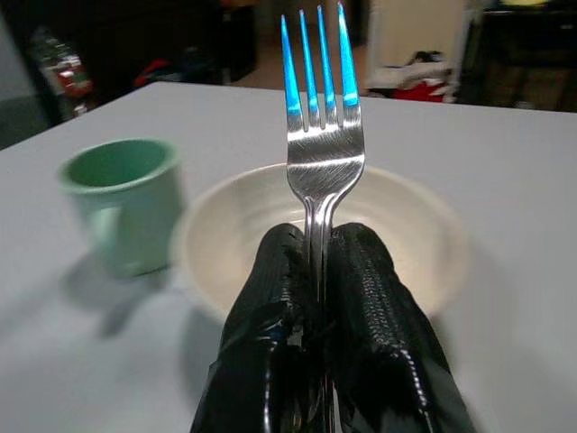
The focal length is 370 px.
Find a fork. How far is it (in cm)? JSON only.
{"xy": [325, 160], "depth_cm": 11.5}
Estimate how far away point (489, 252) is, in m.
0.288
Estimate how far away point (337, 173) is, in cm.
11.1
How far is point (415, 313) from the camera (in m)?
0.064
